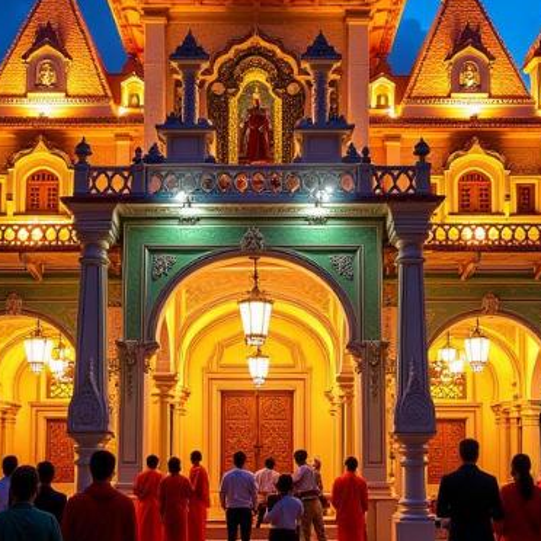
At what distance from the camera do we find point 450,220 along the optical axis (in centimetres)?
2473

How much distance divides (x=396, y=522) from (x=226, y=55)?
37.0 ft

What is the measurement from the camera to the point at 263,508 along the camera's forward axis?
56.5 ft

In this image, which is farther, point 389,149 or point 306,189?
point 389,149

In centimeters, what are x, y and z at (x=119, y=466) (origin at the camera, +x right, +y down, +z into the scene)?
(-220, 285, 1755)

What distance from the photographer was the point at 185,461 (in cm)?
2478

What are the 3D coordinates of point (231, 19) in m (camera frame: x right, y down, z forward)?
(-0.78, -5.08, 24.34)

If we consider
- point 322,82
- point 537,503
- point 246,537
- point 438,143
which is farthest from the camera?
point 438,143

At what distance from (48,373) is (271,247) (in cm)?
978

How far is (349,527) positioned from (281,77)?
10.6 metres

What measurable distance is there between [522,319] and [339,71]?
6310 mm

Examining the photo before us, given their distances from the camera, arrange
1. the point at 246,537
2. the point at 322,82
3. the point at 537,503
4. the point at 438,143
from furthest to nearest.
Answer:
the point at 438,143 > the point at 322,82 > the point at 246,537 > the point at 537,503

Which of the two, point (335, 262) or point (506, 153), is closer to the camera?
point (335, 262)

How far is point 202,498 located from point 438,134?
11.3 m

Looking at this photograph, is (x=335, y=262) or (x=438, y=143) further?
(x=438, y=143)

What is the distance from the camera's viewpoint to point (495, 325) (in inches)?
995

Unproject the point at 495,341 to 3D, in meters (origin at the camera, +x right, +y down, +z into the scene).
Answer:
(4.72, 1.48, 25.36)

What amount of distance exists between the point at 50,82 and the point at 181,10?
3.69 metres

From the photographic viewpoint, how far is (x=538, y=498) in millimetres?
10917

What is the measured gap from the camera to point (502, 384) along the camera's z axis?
84.5ft

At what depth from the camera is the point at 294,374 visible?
81.7ft

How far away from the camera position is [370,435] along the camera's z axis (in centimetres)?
1775

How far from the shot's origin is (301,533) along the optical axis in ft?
56.8
